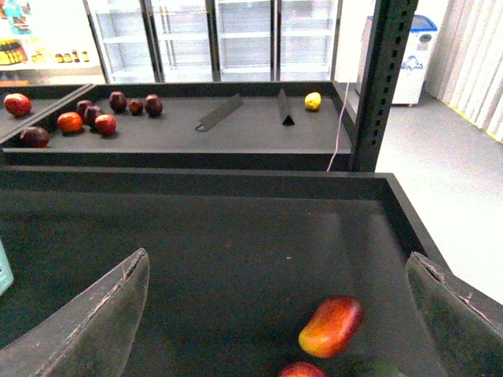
Q: What size is the elongated fruit along its longest edge in millimeters? Number only.
A: 110
Q: I'd like the distance from the camera to the elongated fruit. Use millimeters. Number only.
A: 457
